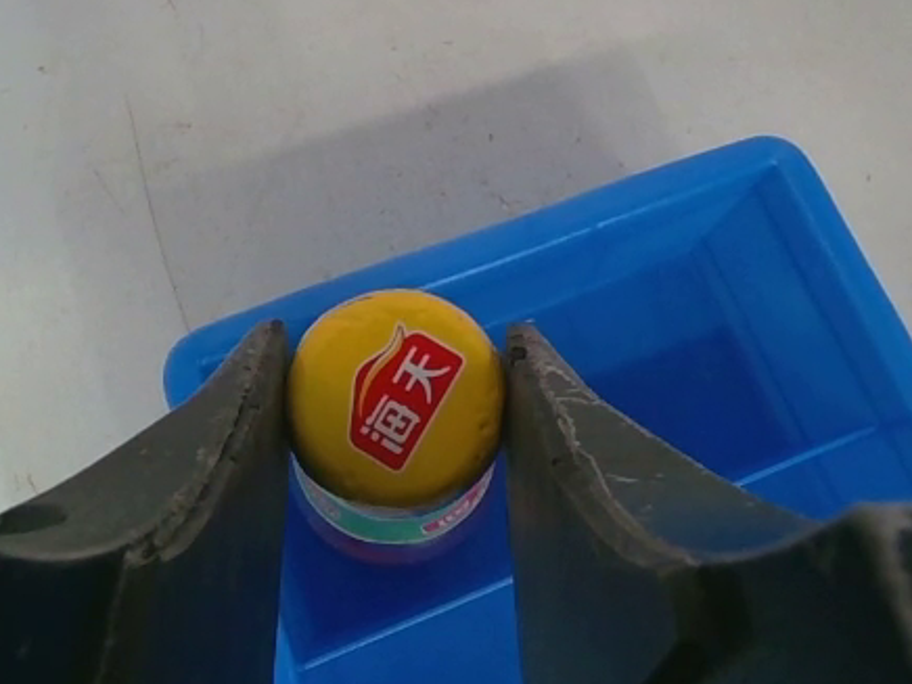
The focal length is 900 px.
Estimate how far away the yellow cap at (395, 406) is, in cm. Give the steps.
True size ≈ 3.1 cm
Endpoints: (395, 291), (395, 507)
Size in the image = 507 − 291 = 216 px
Depth = focal length × true size ÷ size in the image = 900 × 3.1 ÷ 216 = 12.9 cm
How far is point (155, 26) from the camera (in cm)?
37.3
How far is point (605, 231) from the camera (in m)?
0.269
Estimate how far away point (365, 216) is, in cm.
34.8
